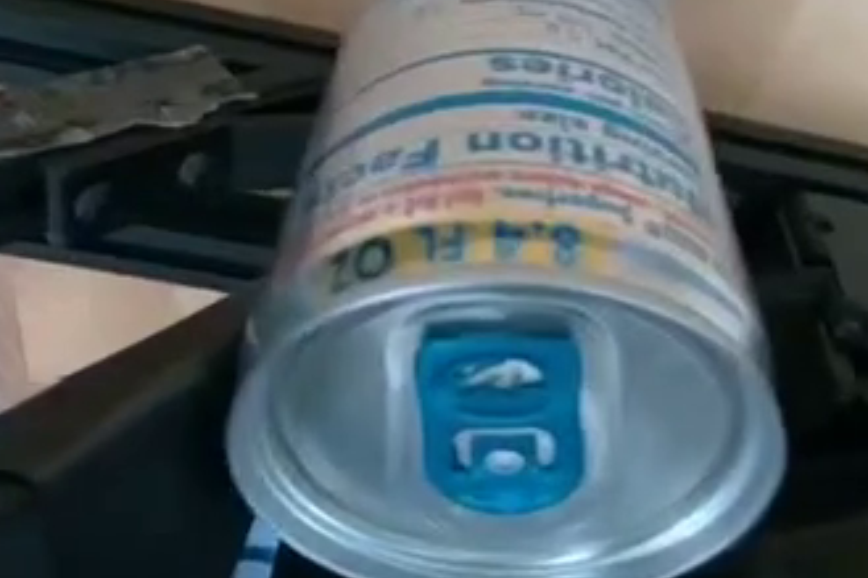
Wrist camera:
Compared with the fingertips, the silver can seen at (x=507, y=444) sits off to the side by 1 centimetre to the left.
